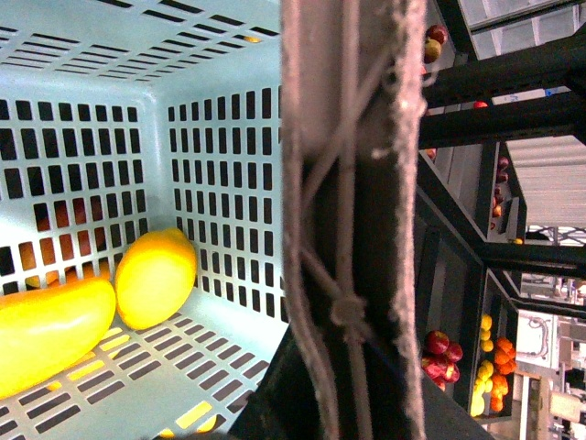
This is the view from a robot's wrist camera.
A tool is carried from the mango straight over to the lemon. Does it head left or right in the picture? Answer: Right
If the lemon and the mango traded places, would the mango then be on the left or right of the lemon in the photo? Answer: Right
